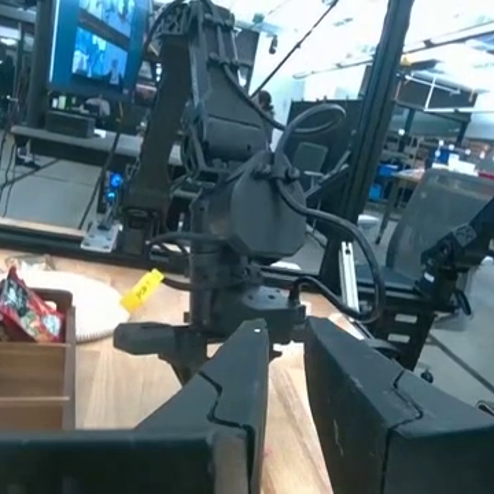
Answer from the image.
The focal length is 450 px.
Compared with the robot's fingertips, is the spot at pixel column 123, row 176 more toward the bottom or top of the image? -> top
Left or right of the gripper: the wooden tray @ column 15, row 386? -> left
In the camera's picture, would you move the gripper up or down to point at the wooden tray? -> down
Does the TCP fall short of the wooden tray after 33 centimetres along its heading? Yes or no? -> no
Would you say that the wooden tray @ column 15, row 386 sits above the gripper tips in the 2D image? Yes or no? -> no
